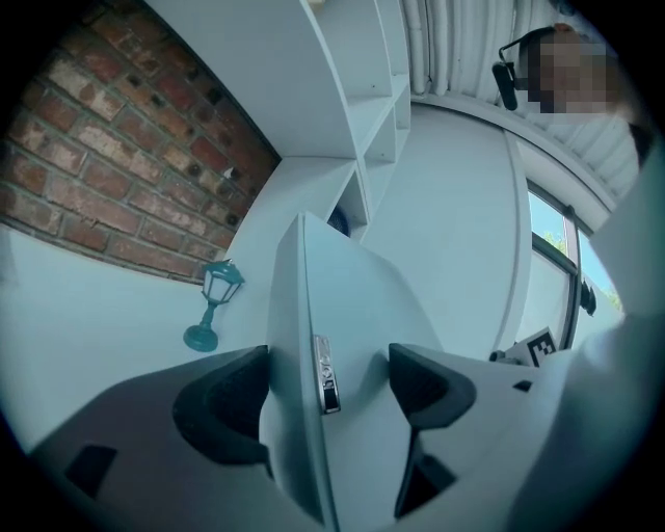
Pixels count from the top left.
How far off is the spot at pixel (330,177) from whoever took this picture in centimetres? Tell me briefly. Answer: 32.1cm.
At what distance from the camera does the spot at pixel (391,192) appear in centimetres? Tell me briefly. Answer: About 78.2cm.
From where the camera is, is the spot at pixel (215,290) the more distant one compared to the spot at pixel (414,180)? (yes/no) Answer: no
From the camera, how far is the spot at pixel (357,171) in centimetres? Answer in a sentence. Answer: It's 33.8cm away.
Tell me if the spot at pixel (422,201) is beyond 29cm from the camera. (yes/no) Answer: yes
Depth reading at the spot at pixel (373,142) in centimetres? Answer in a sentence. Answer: The camera is 55.2cm from the spot at pixel (373,142).
